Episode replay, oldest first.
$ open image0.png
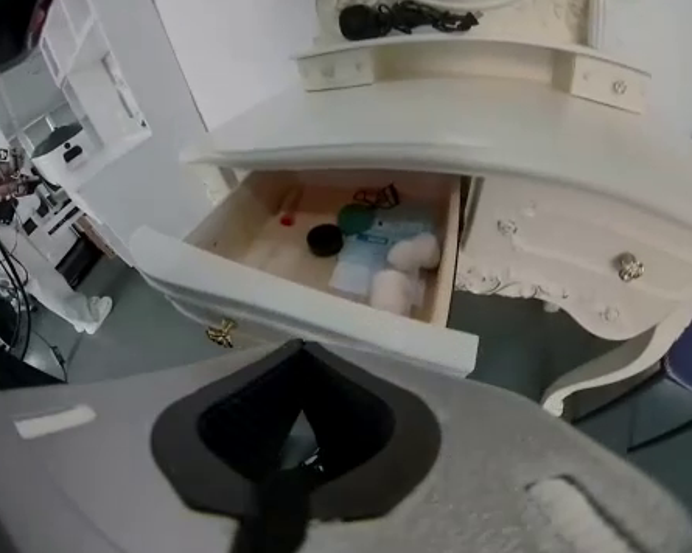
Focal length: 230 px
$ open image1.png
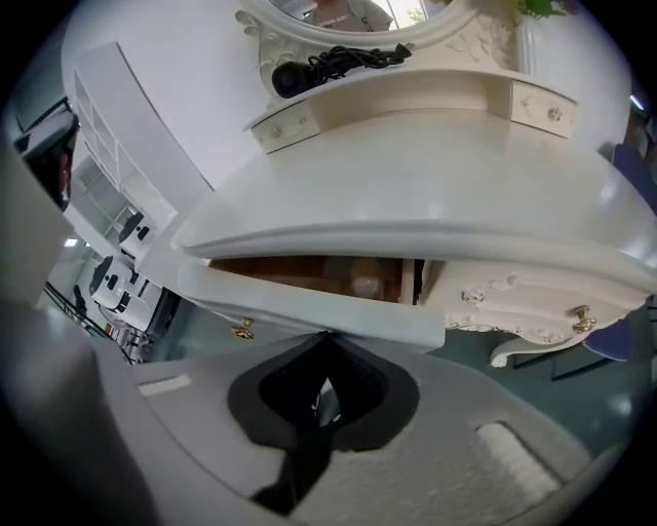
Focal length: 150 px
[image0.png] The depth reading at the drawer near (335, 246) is 12.2 inches.
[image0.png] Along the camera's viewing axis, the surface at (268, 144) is 9.9 inches out.
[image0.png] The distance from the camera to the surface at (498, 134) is 7.8 inches.
